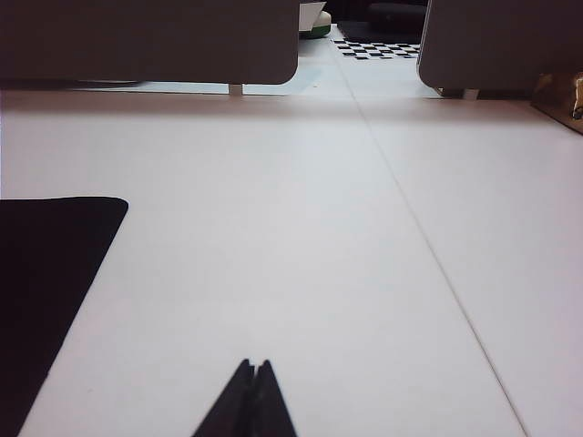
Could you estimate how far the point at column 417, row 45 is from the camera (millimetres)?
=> 1102
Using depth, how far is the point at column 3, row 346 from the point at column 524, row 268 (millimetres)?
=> 387
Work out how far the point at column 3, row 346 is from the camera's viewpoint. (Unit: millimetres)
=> 259
